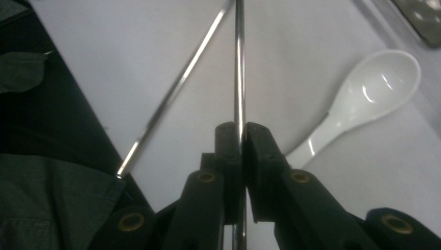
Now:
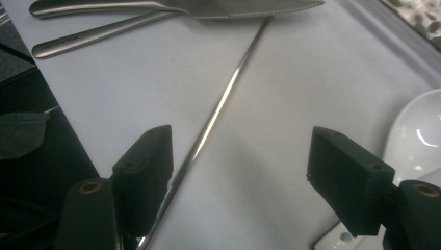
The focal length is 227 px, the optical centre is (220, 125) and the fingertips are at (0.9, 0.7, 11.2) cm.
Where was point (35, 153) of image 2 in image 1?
[38, 90]
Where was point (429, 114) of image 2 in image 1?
[375, 72]
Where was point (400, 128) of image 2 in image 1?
[350, 84]
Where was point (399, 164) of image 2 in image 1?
[342, 114]
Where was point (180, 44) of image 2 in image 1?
out of view
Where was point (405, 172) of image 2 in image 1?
[344, 121]
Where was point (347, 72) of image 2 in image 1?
[316, 29]
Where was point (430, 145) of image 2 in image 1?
[370, 101]
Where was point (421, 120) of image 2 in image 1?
[368, 78]
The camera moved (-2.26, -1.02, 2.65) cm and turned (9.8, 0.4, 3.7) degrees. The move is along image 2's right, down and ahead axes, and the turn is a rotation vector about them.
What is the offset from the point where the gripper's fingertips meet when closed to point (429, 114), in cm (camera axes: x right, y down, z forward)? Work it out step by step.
In image 1: (375, 72)
Lens distortion: small
With the camera's turn undone = (375, 72) rotated by (-9.8, -0.4, -3.7) degrees = (366, 102)
Disparity in x = 366 - 429 = -63 px
Pixels from centre = 366 - 220 = 146 px
Depth = (focal length * move right - pixels from centre * move ahead) / disparity = (227 * (-2.26) - 146 * 2.65) / (-63) = (-513.02 - 386.9) / (-63) = -899.92 / (-63) = 14.3 cm
Right of the camera = (x - centre x) * depth / focal length = (429 - 220) * 14.3 / 227 = 13.2 cm
Down from the camera = (y - centre y) * depth / focal length = (114 - 125) * 14.3 / 227 = -0.7 cm
From the fingertips = (right, down, depth) - fingertips = (13.2, -0.7, 14.3) - (0.9, 0.7, 11.2) = (12.3, -1.4, 3.1) cm
Between the fingers? no
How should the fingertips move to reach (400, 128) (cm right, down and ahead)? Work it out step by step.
In image 1: (350, 84)
Lens distortion: small
With the camera's turn undone = (350, 84) rotated by (-9.8, -0.4, -3.7) degrees = (344, 115)
Disparity in x = 344 - 400 = -56 px
Pixels from centre = 344 - 220 = 124 px
Depth = (focal length * move right - pixels from centre * move ahead) / disparity = (227 * (-2.26) - 124 * 2.65) / (-56) = (-513.02 - 328.6) / (-56) = -841.62 / (-56) = 15.0 cm
Right of the camera: about 12.1 cm
Down from the camera: about 0.2 cm
From the fingertips = (right, down, depth) - fingertips = (12.1, 0.2, 15.0) - (0.9, 0.7, 11.2) = (11.2, -0.5, 3.8) cm
Between the fingers? no
